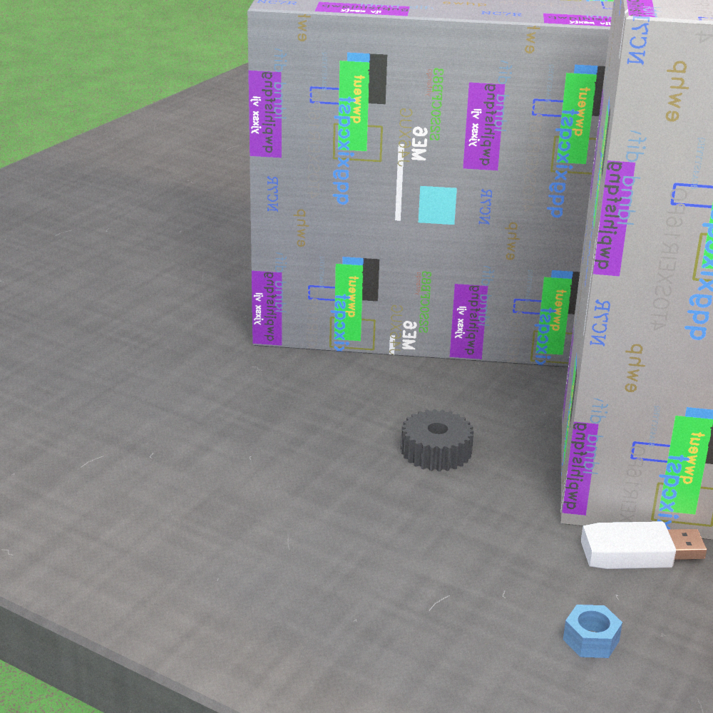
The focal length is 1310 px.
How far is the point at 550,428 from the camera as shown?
54.1cm

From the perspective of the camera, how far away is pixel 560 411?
553 millimetres

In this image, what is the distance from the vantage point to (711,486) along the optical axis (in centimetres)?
46.6

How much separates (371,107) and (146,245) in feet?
0.639

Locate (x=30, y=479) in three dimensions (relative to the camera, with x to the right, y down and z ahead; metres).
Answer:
(-0.125, 0.047, 0.500)

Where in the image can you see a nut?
(594,622)

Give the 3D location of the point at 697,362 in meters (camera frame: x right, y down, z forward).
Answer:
(0.115, 0.002, 0.443)

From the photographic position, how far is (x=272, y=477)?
506mm

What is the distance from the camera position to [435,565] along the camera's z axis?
18.19 inches

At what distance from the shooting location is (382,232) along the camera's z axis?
56.0 cm

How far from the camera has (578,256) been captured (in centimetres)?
55.7

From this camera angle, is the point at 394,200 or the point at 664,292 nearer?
the point at 664,292

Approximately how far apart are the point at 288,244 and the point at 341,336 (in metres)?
0.050

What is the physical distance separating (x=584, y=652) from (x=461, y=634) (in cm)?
4.0

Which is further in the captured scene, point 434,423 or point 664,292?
point 434,423

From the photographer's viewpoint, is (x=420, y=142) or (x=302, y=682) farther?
(x=420, y=142)

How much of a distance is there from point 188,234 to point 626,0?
0.341m

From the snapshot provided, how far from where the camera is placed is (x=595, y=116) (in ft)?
1.725
